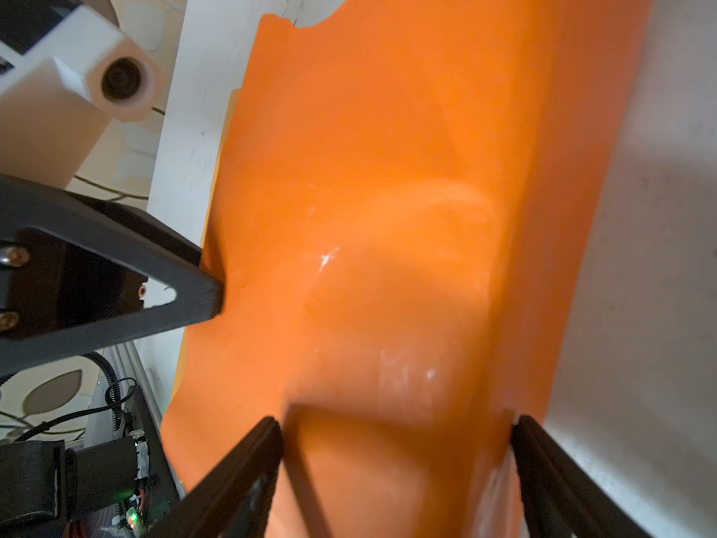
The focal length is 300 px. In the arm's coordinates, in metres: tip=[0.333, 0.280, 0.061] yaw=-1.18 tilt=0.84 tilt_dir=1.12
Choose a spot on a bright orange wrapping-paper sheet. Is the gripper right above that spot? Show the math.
Bright orange wrapping-paper sheet: at (427, 120)
Spot straight below the gripper: (394, 433)
Gap right in the image ≈ 0.027 m
Gap up in the image ≈ 0.079 m
Image right, in the arm's axes = (cos(yaw), sin(yaw)) = (cos(-1.18), sin(-1.18)) = (0.381, -0.925)
Image up, in the arm's axes = (-sin(yaw), cos(yaw)) = (0.925, 0.381)
Move = gap right * image right + gap up * image up = 0.027 * (0.381, -0.925) + 0.079 * (0.925, 0.381) = (0.083, 0.005) m
New position = tip + move = (0.333, 0.280) + (0.083, 0.005) = (0.416, 0.285) m
Distance to move = sqrt(0.083^2 + 0.005^2) = 0.083 m
Lined up (within 0.02 m)? 0.083 >= 0.02, so no
